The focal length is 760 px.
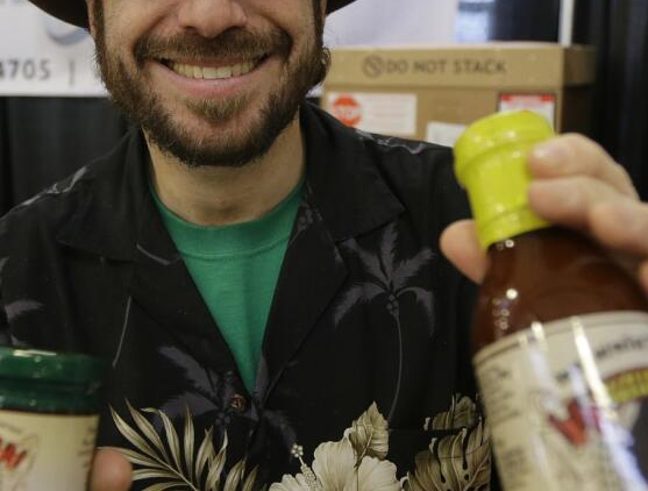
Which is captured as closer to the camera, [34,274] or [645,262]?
[645,262]

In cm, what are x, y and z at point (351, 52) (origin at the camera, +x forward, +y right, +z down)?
(217, 8, -55)

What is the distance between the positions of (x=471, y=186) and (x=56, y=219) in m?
0.52

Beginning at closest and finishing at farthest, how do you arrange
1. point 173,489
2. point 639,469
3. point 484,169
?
point 639,469 → point 484,169 → point 173,489

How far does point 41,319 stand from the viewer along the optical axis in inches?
31.9

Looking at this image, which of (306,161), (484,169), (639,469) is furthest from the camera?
(306,161)

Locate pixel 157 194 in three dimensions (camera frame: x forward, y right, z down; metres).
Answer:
(0.89, -0.20, -0.06)

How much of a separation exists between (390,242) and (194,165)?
0.75ft

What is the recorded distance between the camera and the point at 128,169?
0.90 m

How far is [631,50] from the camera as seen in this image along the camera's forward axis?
6.79 ft

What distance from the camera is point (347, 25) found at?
261 centimetres

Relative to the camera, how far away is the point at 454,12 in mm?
2560

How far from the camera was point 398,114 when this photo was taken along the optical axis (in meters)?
2.16

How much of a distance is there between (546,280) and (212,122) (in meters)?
0.43

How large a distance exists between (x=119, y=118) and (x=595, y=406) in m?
2.63

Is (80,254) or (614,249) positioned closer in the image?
(614,249)

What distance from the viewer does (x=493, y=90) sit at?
6.75 feet

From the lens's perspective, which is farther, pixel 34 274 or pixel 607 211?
pixel 34 274

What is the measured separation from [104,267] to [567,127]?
1628 mm

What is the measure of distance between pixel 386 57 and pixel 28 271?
1519 mm

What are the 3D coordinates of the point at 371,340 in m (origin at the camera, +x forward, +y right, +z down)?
(0.80, 0.05, 0.10)

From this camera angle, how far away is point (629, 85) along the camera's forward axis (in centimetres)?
209

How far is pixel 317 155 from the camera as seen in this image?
2.94 feet
